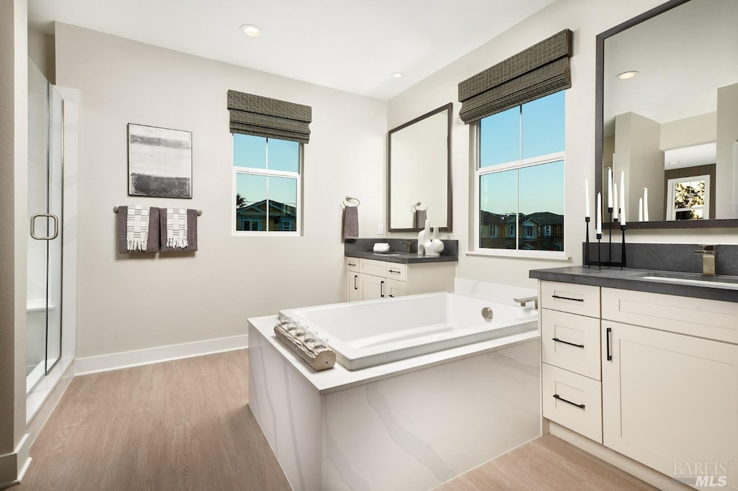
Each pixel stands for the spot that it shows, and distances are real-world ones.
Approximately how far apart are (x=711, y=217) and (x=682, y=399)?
0.91m

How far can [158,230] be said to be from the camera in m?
2.98

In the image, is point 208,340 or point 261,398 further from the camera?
point 208,340

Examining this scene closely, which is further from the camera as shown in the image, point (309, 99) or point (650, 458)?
point (309, 99)

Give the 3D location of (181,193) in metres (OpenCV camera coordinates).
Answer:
(-1.60, -0.45, 3.08)

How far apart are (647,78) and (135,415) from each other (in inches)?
136

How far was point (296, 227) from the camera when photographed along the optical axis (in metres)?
3.73

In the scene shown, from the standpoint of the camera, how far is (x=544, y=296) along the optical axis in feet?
6.28

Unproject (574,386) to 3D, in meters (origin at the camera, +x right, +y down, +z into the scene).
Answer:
(1.00, 0.69, 1.77)

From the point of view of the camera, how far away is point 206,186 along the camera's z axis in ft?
10.5

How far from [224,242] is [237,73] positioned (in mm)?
1566

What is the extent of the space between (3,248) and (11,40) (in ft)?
2.86

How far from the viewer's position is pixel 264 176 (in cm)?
358

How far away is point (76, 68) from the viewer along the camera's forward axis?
2717 millimetres

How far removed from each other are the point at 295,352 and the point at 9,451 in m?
1.27

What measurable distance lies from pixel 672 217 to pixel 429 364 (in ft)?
4.96

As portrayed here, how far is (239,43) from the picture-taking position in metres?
2.94

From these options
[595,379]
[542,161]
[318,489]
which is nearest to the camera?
[318,489]

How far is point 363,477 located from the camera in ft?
4.38

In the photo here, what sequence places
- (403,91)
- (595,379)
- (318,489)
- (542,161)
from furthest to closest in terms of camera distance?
(403,91) > (542,161) > (595,379) > (318,489)

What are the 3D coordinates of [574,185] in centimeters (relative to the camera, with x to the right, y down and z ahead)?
(132, -39, 232)

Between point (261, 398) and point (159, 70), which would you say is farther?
point (159, 70)

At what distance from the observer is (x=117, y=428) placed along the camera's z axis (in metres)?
1.98
